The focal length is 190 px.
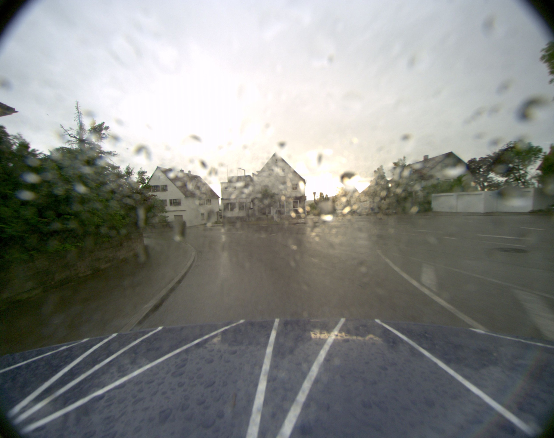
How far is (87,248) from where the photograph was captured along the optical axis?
607cm

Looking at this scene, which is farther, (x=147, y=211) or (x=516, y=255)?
(x=147, y=211)

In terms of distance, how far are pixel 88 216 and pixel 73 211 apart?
0.36 m

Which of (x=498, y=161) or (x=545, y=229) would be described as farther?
(x=498, y=161)

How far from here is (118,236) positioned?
26.7ft

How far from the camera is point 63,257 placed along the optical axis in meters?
5.19

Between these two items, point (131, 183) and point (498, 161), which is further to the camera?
point (498, 161)

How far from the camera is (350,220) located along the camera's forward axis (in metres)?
22.4

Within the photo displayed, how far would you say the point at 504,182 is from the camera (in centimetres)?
3704

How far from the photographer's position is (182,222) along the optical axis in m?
35.6

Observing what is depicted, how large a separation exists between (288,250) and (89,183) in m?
7.90

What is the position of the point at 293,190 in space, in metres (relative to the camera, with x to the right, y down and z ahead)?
(2.60, -5.26, 33.91)

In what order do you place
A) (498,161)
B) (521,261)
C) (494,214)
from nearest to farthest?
(521,261) < (494,214) < (498,161)

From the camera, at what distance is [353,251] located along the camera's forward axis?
7.54 metres

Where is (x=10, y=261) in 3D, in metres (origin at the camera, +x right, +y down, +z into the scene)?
(-5.59, 0.84, 4.06)

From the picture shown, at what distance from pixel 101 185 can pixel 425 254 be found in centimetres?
1186

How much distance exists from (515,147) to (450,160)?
1093 centimetres

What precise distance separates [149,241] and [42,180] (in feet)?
47.0

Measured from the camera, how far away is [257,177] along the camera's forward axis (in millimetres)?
34484

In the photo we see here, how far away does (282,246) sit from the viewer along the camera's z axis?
9.95 m

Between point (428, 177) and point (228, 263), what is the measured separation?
41356 mm

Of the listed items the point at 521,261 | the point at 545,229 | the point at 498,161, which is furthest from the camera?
the point at 498,161

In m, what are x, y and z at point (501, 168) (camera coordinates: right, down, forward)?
(34.92, -8.18, 30.37)
